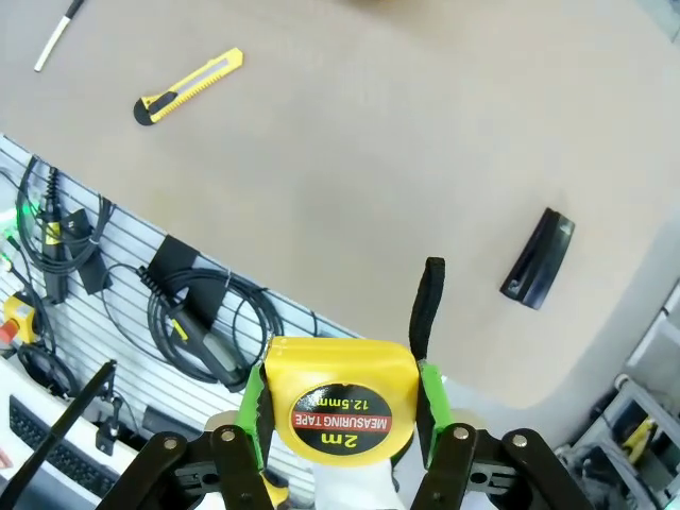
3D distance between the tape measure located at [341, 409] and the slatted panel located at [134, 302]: 61.5 cm
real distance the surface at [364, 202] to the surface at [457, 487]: 36.4 cm
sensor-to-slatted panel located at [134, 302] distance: 62.0 cm
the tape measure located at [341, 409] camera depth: 12.7 cm
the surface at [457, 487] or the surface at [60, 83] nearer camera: The surface at [457, 487]
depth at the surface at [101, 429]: 64.2 cm
